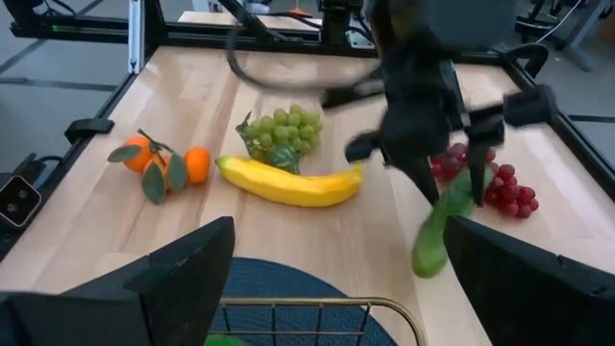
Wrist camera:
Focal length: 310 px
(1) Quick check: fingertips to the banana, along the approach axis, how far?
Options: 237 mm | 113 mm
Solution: 237 mm
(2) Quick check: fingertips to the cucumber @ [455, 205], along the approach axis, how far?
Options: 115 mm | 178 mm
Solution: 178 mm
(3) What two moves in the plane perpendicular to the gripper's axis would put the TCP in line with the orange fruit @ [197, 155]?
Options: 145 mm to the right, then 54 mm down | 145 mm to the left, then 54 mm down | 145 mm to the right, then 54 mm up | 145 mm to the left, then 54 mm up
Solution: 145 mm to the left, then 54 mm down
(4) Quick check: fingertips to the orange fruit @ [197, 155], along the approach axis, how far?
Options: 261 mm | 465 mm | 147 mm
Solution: 261 mm
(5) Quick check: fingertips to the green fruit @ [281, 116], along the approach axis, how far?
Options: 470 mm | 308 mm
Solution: 308 mm
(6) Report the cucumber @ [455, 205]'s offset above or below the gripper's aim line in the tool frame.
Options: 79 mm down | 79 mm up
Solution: 79 mm down
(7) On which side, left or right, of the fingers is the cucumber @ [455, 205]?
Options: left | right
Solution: right
